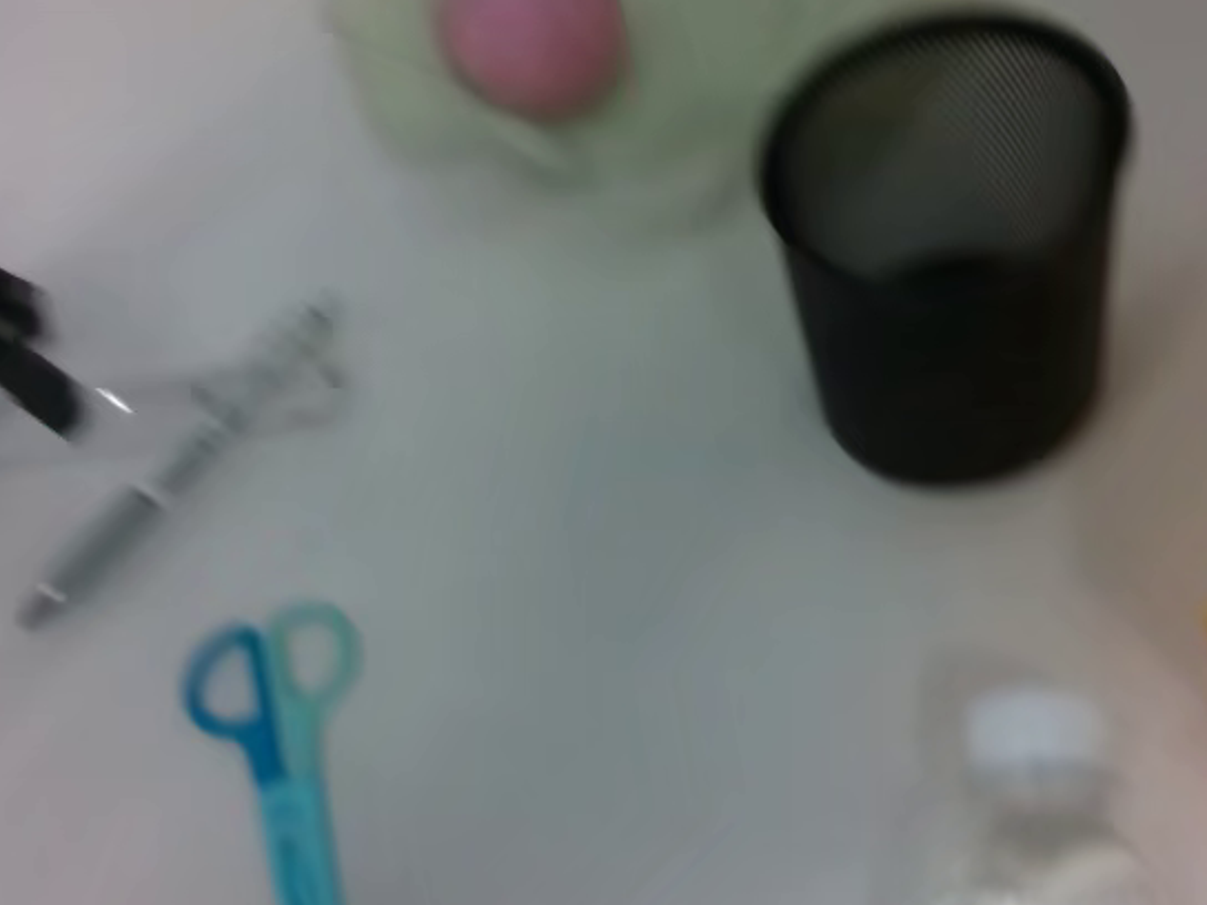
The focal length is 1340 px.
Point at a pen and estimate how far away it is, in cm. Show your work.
Position in the image: (136, 511)
Edges: (26, 626), (330, 306)
Size in the image = sqrt((330 - 26)^2 + (626 - 306)^2) = 441 px
Actual size ≈ 14.2 cm
Distance = focal length * actual size / size in the image = 1340 * 14.2 / 441 = 43.1 cm
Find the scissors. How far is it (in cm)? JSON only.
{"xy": [278, 739], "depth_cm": 38.5}
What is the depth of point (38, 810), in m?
0.400
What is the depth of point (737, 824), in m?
0.342
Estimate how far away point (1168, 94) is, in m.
0.411
